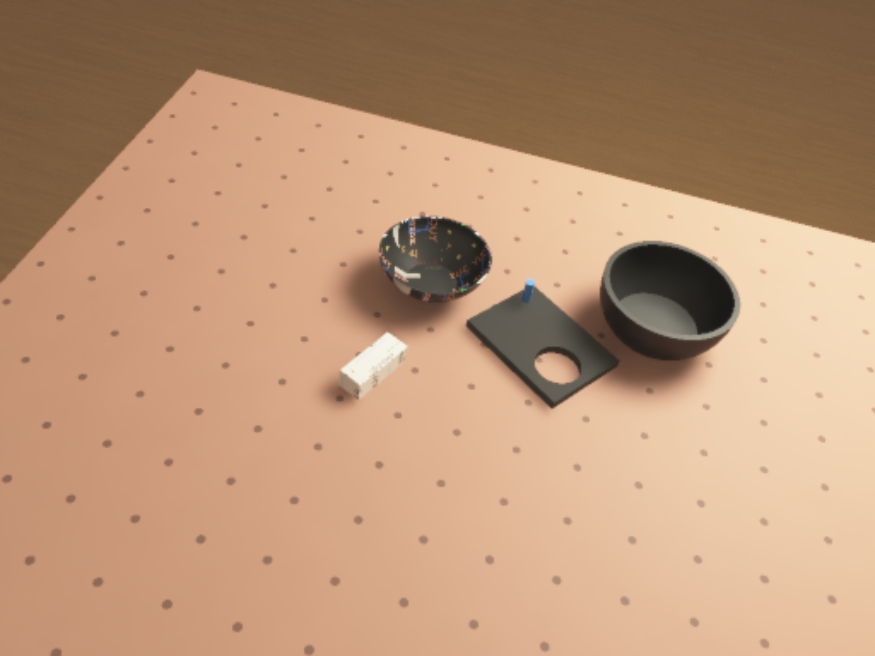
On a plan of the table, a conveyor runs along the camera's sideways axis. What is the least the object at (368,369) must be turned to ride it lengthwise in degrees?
51 degrees

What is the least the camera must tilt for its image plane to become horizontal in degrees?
42 degrees

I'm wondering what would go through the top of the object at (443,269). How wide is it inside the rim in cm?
9.4 centimeters

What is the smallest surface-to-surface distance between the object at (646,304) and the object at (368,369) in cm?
17.1 centimeters

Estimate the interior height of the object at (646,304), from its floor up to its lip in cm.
4.6 centimeters

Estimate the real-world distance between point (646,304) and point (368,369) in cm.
27.0 centimeters

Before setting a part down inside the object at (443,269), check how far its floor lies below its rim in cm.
3.4 centimeters

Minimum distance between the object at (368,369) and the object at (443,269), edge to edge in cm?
4.1 centimeters

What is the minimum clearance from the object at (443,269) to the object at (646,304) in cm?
9.5 centimeters

